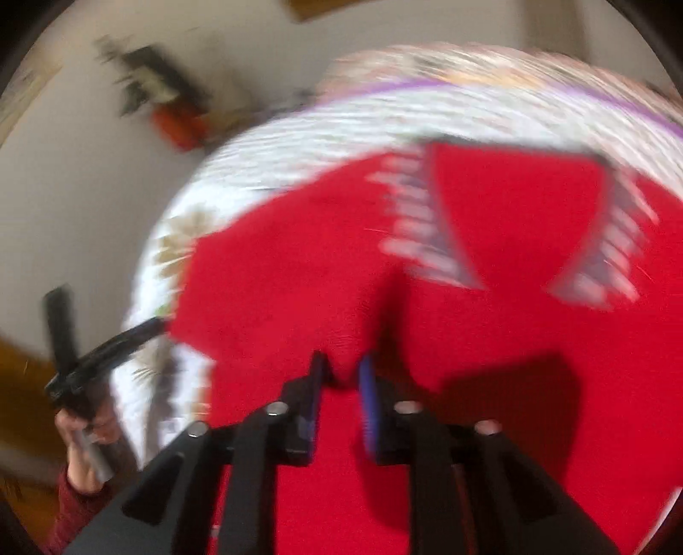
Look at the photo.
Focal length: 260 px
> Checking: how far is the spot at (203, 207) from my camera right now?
36.5 cm
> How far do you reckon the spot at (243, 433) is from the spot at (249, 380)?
13.9 cm
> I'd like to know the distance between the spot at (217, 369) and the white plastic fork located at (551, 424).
not in frame
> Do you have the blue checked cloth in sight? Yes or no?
no
